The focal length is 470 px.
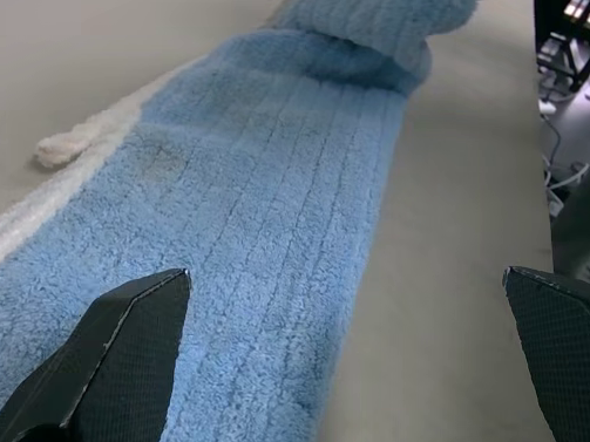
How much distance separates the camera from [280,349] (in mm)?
124

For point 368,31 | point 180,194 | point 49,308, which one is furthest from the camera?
point 368,31

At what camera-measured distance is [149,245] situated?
5.36 inches

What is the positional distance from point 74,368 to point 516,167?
25.5 cm

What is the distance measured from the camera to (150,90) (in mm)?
200

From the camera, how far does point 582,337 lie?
0.234 feet

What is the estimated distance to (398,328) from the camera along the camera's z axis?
15.3 centimetres

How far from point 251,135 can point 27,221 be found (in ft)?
0.284

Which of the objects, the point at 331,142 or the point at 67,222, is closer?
the point at 67,222

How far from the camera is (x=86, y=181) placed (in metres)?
0.155

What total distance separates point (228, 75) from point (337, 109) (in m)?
0.053

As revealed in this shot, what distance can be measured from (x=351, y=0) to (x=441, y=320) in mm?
148

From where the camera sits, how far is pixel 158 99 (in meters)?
0.194

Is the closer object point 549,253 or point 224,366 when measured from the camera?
point 224,366

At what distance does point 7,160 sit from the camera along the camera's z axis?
0.176 metres

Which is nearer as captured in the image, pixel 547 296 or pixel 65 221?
pixel 547 296

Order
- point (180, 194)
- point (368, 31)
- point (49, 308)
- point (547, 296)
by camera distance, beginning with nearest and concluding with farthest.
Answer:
point (547, 296), point (49, 308), point (180, 194), point (368, 31)

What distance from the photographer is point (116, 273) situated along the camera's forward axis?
0.126m

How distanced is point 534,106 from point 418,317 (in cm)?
24.2

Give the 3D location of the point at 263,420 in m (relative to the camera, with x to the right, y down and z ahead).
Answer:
(-0.008, 0.049, 0.110)

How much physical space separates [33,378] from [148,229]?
8.1 centimetres

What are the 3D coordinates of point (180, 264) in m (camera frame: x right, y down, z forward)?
(-0.033, 0.013, 0.134)

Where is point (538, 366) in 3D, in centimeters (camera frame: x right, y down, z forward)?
(4.6, 2.8, 8.5)
